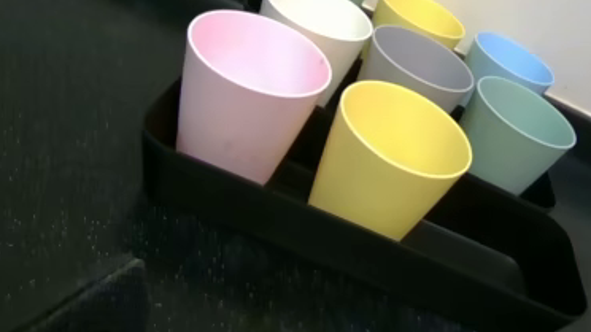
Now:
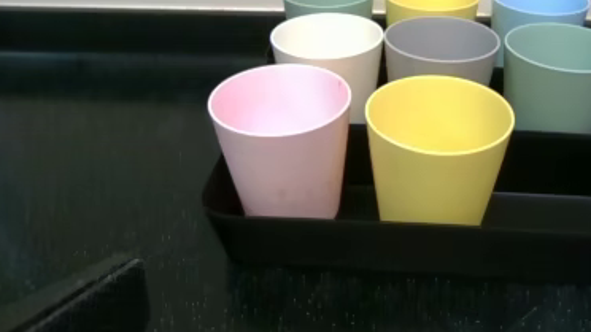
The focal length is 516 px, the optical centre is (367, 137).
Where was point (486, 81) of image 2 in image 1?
[450, 115]
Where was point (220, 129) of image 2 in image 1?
[191, 57]
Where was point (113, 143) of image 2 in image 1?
[52, 22]
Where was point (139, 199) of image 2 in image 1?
[64, 91]
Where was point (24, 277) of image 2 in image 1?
out of view
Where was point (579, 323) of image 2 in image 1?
out of view
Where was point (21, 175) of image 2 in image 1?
out of view
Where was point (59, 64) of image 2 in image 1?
out of view
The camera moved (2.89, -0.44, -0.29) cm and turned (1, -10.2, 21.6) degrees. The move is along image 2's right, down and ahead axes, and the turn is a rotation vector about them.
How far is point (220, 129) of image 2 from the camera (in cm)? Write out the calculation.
In image 1: (191, 57)
Lens distortion: small
Without the rotation = (191, 57) rotated by (-1, 10.2, -21.6) degrees = (273, 120)
Shift in x = 273 − 220 = 53 px
Pixels from centre = 273 − 367 = -94 px
Depth = (focal length × move right − pixels from centre × move ahead) / shift = (516 × 2.89 − (-94) × (-0.29)) / 53 = (1491.24 − 27.26) / 53 = 1463.98 / 53 = 27.6 cm
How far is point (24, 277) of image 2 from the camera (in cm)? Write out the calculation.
In image 1: out of view, so can't triangulate
Estimated depth ≈ 29.5 cm
